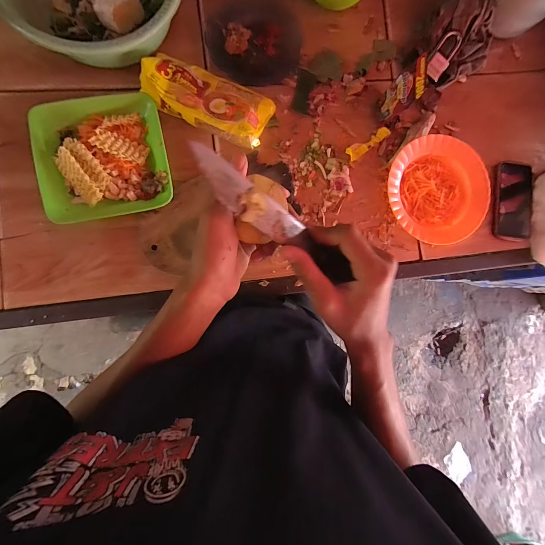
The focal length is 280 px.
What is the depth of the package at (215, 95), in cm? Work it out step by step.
Opposite edges: (140, 72), (266, 127)
Real span ≈ 25.8 cm
Apparent span = √((266 - 140)² + (127 - 72)²) = 137 px
Distance = focal length × real span / apparent span = 280 × 25.8 / 137 = 52.7 cm
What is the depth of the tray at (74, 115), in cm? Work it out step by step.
Opposite edges: (34, 169), (165, 147)
Real span ≈ 24.4 cm
Apparent span = √((165 - 34)² + (169 - 147)²) = 133 px
Distance = focal length × real span / apparent span = 280 × 24.4 / 133 = 51.4 cm
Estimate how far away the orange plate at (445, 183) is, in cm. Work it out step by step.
Opposite edges: (439, 134), (439, 245)
Real span ≈ 23.1 cm
Apparent span = 245 - 134 = 111 px
Distance = focal length × real span / apparent span = 280 × 23.1 / 111 = 58.3 cm
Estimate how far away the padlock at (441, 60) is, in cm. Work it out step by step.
Opposite edges: (459, 32), (428, 77)
Real span ≈ 11.5 cm
Apparent span = √((459 - 428)² + (77 - 32)²) = 55 px
Distance = focal length × real span / apparent span = 280 × 11.5 / 55 = 58.5 cm
